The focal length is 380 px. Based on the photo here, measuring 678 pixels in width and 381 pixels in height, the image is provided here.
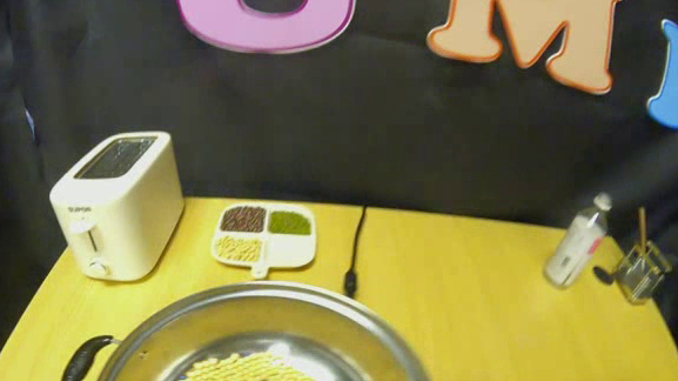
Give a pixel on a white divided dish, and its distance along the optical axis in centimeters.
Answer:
[263, 236], 56.0 centimeters

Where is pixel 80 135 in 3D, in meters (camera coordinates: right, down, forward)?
(-0.465, -0.146, 0.580)

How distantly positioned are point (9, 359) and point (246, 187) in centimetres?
50.3

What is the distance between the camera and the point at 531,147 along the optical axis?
0.599 m

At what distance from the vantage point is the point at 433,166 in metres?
0.628

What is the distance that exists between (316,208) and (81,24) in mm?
551

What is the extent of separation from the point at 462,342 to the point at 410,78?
418 mm

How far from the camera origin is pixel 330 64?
529 mm

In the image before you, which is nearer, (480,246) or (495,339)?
(495,339)

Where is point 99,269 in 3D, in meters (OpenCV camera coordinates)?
(-0.326, 0.111, 0.426)

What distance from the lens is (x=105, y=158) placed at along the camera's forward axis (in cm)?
50.8

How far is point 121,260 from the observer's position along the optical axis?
0.436 meters

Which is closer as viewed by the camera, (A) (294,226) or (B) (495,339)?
(B) (495,339)

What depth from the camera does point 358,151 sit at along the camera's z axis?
619mm

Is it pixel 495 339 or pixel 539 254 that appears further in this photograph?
pixel 539 254

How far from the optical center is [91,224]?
1.328 ft

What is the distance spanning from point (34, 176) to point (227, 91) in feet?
1.585

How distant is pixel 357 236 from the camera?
59.6 centimetres
